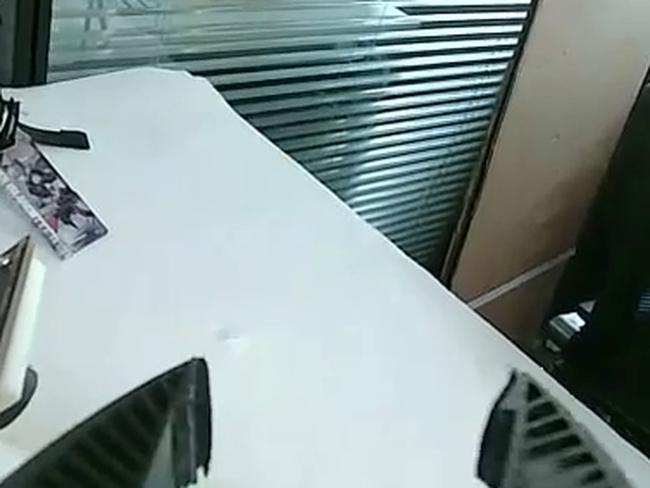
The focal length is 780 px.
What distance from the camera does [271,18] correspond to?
90.6 cm

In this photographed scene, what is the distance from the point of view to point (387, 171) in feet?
4.01

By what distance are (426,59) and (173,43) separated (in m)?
0.42

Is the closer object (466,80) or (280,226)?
(280,226)

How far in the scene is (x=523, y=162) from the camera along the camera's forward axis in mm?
1198

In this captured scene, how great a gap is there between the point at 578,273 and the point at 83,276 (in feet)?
4.01

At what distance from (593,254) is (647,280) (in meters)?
0.91

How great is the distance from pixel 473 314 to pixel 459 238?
603 mm

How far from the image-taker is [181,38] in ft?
2.76

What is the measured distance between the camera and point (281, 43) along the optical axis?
937 millimetres

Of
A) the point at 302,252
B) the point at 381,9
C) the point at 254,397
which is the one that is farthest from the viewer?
the point at 381,9

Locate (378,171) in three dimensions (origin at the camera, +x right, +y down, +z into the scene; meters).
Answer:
(0.081, -0.111, 1.205)

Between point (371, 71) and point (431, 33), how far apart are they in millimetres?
106

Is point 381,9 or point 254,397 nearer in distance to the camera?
point 254,397

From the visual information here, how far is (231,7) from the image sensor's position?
86.0 cm

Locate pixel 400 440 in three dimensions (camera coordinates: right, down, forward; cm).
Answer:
(4.8, 12.5, 49.8)

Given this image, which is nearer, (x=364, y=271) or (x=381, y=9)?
(x=364, y=271)

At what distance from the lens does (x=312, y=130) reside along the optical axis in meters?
1.06

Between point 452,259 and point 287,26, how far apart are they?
48.1cm

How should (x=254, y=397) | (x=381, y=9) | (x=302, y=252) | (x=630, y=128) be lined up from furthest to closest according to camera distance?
(x=630, y=128) → (x=381, y=9) → (x=302, y=252) → (x=254, y=397)

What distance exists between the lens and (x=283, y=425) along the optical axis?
1.577 ft

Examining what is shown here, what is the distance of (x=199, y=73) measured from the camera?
2.897 feet

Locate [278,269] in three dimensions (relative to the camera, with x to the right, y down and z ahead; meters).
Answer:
(-0.036, 0.020, 0.601)
